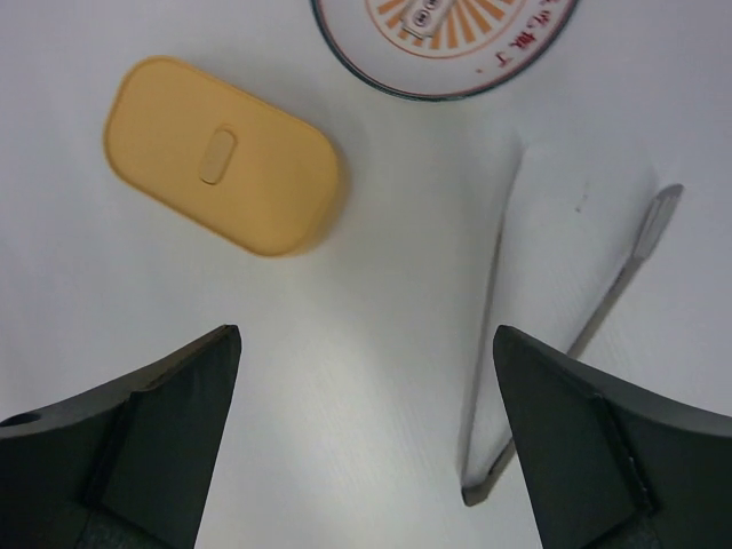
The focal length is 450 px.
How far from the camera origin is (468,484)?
355mm

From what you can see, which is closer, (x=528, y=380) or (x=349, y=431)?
(x=528, y=380)

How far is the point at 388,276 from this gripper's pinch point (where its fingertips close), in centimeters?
21.2

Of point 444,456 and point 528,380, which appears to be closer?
point 528,380

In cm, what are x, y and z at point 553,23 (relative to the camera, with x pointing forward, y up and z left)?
(31.2, 18.0, -12.8)

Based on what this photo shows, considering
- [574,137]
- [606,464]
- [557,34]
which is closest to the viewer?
[606,464]

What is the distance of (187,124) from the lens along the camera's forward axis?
1.087ft

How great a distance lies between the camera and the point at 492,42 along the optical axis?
33.0 cm

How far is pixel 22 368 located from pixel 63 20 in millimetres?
326

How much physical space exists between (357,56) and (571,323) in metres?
0.259

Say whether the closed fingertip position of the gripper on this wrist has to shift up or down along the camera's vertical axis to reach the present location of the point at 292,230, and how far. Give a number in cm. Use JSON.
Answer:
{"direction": "up", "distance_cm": 5.4}

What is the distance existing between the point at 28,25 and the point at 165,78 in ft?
0.633

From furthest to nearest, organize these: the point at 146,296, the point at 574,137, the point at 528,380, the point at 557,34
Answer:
1. the point at 146,296
2. the point at 574,137
3. the point at 557,34
4. the point at 528,380

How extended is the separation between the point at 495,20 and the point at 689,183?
18.4 centimetres

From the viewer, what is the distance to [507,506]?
35.3cm

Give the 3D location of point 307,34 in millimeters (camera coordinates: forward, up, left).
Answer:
(360, 198, 51)

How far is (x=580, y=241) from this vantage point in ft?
1.089

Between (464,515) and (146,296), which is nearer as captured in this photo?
(464,515)

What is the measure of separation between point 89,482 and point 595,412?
0.089 m

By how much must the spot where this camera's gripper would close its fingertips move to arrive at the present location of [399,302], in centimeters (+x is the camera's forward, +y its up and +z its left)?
(21.0, 0.1, -2.5)

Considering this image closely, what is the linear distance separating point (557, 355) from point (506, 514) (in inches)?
11.64

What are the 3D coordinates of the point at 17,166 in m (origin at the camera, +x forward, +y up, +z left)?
(0.416, 0.106, 0.332)

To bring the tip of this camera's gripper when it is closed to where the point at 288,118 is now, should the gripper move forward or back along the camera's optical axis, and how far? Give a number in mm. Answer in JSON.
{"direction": "forward", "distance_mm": 166}

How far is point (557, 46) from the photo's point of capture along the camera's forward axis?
1.071 feet

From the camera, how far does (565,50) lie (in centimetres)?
32.6

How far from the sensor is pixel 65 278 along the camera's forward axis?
0.413 metres

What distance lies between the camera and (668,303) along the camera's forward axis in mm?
324
